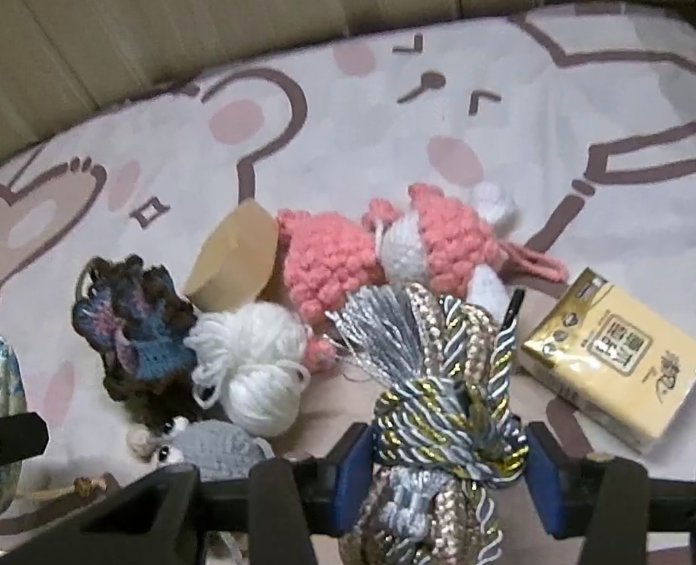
farther item, the spot at [594, 51] vs the spot at [176, 395]: spot at [594, 51]
the spot at [36, 374] vs the spot at [630, 447] closest: spot at [630, 447]
depth at the spot at [187, 257] (centimetres): 34.7
proximity winner the spot at [600, 558] vs the spot at [16, 146]: spot at [600, 558]
distance the spot at [16, 146] to the spot at [600, 558] (centimetres): 63.0
